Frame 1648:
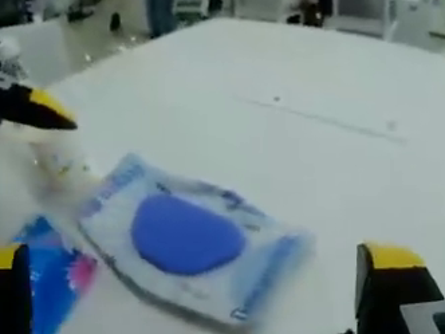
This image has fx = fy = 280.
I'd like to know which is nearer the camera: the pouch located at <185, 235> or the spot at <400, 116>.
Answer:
pouch located at <185, 235>
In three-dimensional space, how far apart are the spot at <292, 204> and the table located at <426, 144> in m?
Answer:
0.246
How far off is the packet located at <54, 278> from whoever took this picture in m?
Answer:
0.198
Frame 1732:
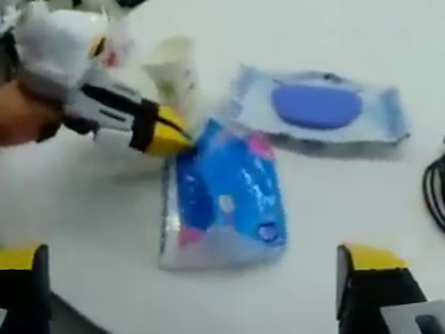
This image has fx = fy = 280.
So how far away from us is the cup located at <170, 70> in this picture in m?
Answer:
0.301
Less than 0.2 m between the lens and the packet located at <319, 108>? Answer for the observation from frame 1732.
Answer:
No
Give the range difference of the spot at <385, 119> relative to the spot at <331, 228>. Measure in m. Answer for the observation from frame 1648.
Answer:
0.140
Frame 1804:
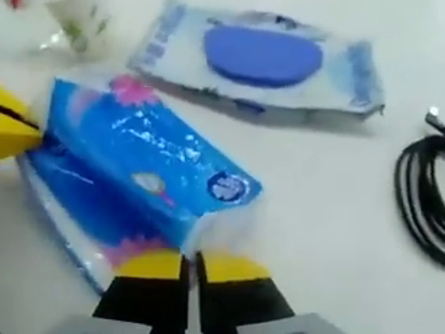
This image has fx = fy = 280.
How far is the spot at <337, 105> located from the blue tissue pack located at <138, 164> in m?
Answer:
0.148
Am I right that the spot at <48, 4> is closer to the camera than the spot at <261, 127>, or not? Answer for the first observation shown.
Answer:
No
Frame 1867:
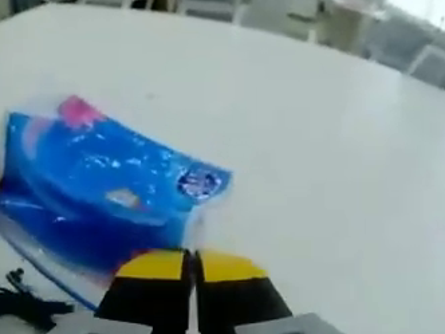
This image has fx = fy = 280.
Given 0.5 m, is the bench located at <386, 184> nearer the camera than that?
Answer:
Yes
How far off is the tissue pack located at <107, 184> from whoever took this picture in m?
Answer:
0.148
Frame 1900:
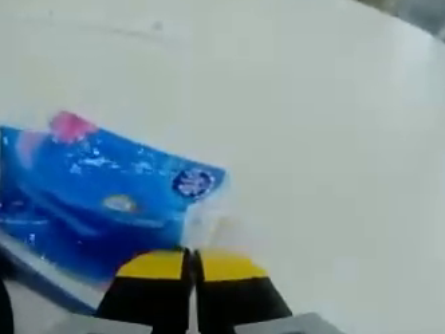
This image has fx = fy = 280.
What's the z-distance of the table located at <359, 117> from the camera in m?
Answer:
0.280
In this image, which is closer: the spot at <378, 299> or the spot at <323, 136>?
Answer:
spot at <378, 299>
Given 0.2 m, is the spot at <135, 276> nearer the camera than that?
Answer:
Yes
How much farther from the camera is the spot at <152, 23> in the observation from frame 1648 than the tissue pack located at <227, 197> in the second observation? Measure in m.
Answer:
3.031
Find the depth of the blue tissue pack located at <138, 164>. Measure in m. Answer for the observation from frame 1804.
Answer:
0.138
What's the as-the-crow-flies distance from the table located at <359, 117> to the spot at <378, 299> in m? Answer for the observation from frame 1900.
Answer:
0.193
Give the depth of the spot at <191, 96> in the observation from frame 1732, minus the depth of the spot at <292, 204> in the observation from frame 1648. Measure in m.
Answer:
0.055
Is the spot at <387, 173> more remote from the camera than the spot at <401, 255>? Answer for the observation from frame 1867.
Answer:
Yes
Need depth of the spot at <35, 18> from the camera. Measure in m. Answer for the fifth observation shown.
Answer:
0.340
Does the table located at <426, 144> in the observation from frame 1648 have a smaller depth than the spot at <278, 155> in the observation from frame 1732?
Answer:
No
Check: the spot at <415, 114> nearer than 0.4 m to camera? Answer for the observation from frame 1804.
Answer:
Yes
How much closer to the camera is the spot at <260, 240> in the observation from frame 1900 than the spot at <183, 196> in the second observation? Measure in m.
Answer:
0.087
